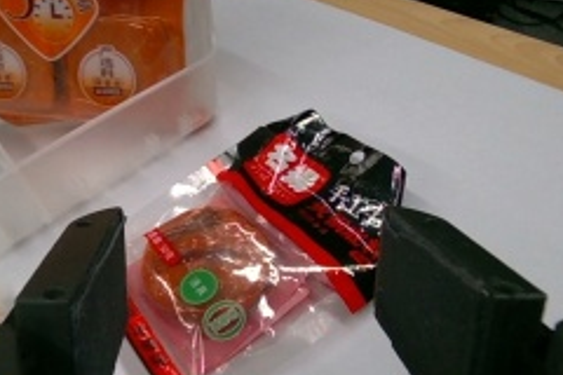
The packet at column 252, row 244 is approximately 14.9 cm in width.
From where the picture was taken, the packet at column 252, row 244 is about 23.4 cm away.
